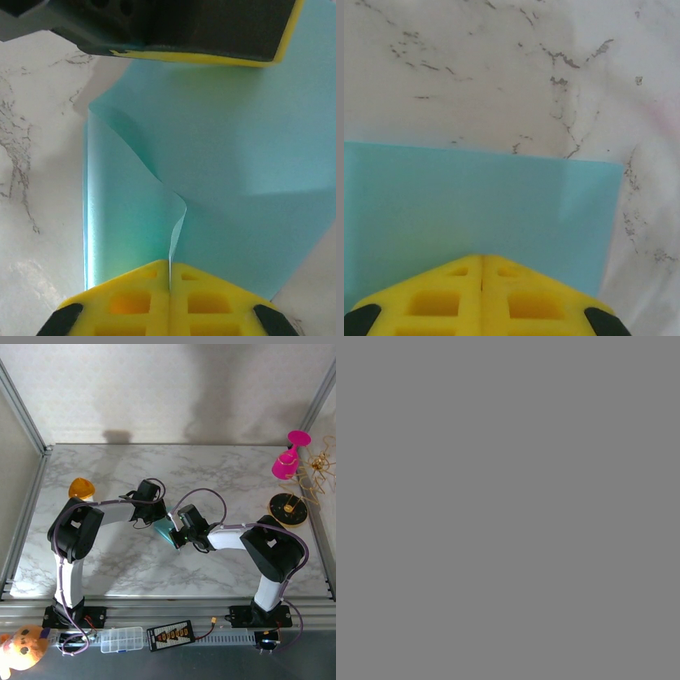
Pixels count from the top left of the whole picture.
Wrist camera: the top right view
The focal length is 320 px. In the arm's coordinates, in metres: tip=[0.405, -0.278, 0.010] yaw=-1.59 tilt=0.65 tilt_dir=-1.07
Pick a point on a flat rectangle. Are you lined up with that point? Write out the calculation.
Flat rectangle: at (472, 207)
Spot straight below the gripper: (482, 272)
Gap right in the image ~ -0.005 m
Gap up in the image ~ 0.022 m
Image right, in the arm's axes = (cos(yaw), sin(yaw)) = (cos(-1.59), sin(-1.59)) = (-0.019, -1.000)
Image up, in the arm's axes = (-sin(yaw), cos(yaw)) = (1.000, -0.019)
Move = gap right * image right + gap up * image up = -0.005 * (-0.019, -1.000) + 0.022 * (1.000, -0.019) = (0.022, 0.005) m
Target = tip + move = (0.405, -0.278) + (0.022, 0.005) = (0.427, -0.273) m
Distance to move = sqrt(0.022**2 + 0.005**2) = 0.023 m
Lined up (within 0.02 m)? 0.023 >= 0.02, so no
